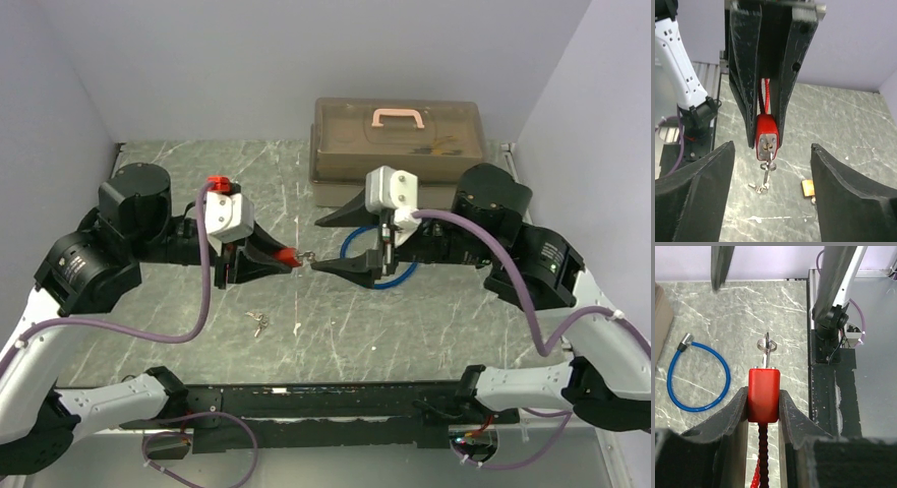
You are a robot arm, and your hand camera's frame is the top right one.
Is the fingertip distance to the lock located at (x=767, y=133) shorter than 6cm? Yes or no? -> Yes
